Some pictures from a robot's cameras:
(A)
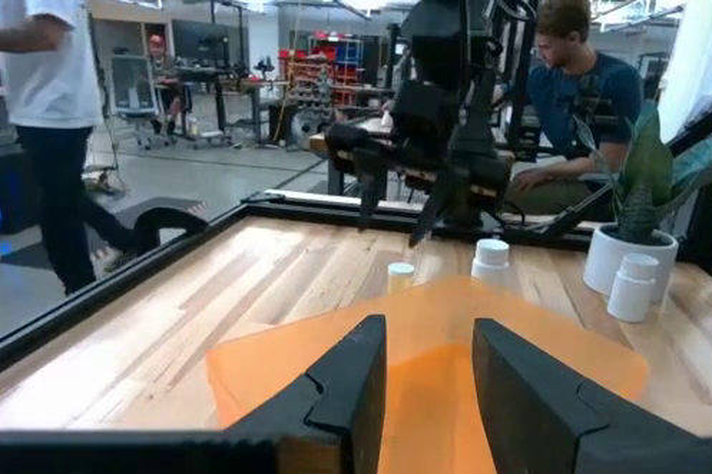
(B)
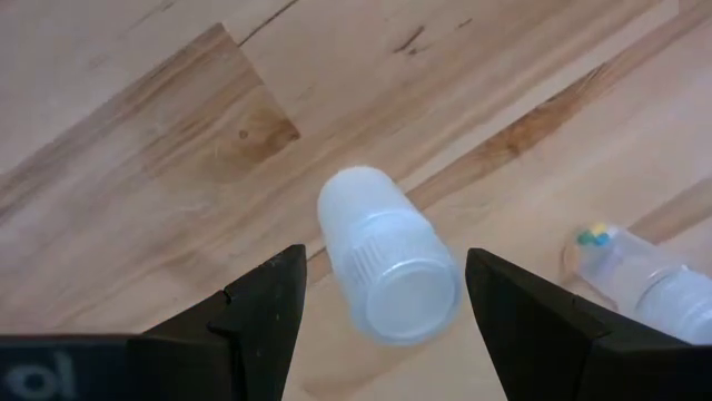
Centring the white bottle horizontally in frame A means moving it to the left.
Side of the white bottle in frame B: right.
